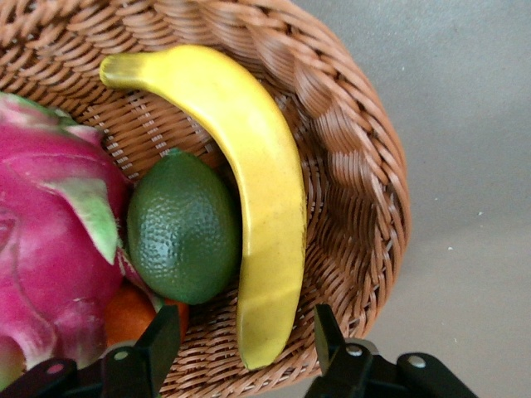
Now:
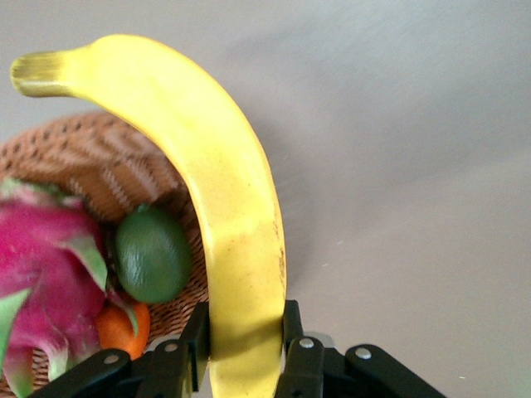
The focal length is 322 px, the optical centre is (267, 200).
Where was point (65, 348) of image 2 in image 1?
[49, 348]
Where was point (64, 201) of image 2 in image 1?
[70, 128]
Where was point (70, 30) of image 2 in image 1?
out of view
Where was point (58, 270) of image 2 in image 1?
[43, 225]
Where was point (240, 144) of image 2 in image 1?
moved
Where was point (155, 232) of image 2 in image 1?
[194, 178]
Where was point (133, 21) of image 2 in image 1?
out of view
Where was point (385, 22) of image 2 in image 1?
out of view
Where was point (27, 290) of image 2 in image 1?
out of view
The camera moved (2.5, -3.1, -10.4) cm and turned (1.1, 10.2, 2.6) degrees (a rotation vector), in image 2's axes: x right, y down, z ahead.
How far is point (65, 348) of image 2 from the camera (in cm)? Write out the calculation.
Same point in image 1: (49, 348)
Lens distortion: small
Without the rotation = (49, 348) rotated by (-1.1, -10.2, -2.6) degrees = (-41, 392)
Parallax in x = -41 - 65 = -106 px
Pixels from centre = -41 - 267 = -308 px
Depth = (focal length * move right - pixels from centre * move ahead) / parallax = (322 * 2.5 - (-308) * (-10.4)) / (-106) = (805 - 3203.2) / (-106) = -2398.2 / (-106) = 22.6 cm
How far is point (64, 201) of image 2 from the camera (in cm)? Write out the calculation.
Same point in image 1: (70, 128)
Lens distortion: small
Without the rotation = (70, 128) rotated by (-1.1, -10.2, -2.6) degrees = (-22, 136)
Parallax in x = -22 - 64 = -86 px
Pixels from centre = -22 - 267 = -289 px
Depth = (focal length * move right - pixels from centre * move ahead) / parallax = (322 * 2.5 - (-289) * (-10.4)) / (-86) = (805 - 3005.6) / (-86) = -2200.6 / (-86) = 25.6 cm
